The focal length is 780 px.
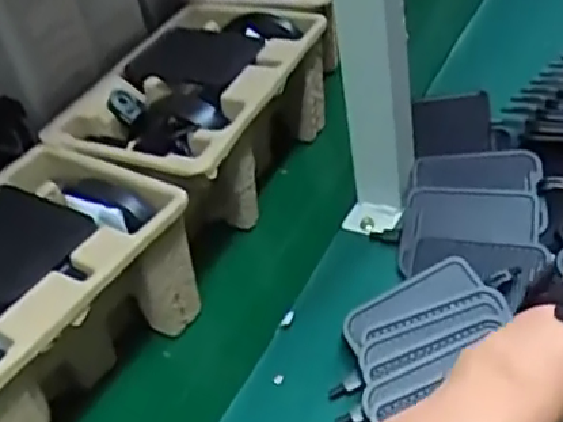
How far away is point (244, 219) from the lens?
0.630 metres

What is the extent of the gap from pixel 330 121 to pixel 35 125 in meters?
0.255

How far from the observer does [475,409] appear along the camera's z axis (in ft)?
1.017

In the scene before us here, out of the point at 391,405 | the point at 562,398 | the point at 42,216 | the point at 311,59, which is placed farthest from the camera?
the point at 311,59

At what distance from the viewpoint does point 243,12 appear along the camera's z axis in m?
0.687

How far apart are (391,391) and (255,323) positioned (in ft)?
0.719

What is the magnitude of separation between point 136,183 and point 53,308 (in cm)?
11.1

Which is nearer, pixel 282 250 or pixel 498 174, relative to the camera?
pixel 498 174

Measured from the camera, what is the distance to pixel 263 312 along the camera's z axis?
26.35 inches

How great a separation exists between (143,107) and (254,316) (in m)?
0.194

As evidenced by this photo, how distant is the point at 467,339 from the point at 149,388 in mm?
238

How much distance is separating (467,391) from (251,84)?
35.3 cm

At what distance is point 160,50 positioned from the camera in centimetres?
66.0

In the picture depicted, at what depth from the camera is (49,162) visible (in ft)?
1.884

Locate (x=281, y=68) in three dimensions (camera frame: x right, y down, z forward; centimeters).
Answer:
(0.0, -11.3, 61.9)

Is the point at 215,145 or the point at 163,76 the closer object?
the point at 215,145

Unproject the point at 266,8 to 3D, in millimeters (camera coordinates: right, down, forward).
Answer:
(-13, -177, 683)

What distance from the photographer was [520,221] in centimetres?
55.3

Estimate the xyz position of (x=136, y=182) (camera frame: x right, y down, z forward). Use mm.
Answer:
(-97, -19, 534)

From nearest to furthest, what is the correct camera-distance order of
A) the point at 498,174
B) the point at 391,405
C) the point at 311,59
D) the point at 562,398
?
the point at 562,398 → the point at 391,405 → the point at 498,174 → the point at 311,59

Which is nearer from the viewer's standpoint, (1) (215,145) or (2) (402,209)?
(1) (215,145)

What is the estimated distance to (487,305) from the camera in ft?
1.637

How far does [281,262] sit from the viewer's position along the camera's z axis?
2.305ft
